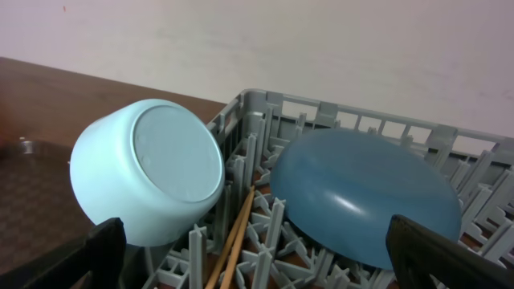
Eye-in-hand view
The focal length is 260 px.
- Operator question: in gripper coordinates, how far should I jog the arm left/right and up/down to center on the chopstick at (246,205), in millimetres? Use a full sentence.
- To center the chopstick at (246,205) on the tool axis, the gripper moves 11 mm to the left and 133 mm down.
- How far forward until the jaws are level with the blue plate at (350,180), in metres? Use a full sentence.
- The forward distance from the fingertips along the approach axis to the blue plate at (350,180) is 0.131 m.
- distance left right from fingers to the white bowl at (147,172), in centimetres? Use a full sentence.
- Measured sideways from the fingers, the position of the white bowl at (147,172) is 7.0 cm to the left.
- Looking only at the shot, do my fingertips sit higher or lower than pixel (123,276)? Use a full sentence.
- The fingertips are higher in the shot.
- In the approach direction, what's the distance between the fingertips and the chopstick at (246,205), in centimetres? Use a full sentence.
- Along the gripper's pointing direction, the chopstick at (246,205) lies ahead of the fingertips by 18.9 cm.
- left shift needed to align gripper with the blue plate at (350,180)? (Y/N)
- N
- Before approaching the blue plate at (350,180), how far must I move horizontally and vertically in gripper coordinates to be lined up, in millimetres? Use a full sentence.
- Aligning the claw with the blue plate at (350,180) in the gripper's own frame takes 87 mm to the right and 58 mm down.
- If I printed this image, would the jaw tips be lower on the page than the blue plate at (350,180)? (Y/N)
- Y.
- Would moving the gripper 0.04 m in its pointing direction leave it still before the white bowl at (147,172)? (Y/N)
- Y
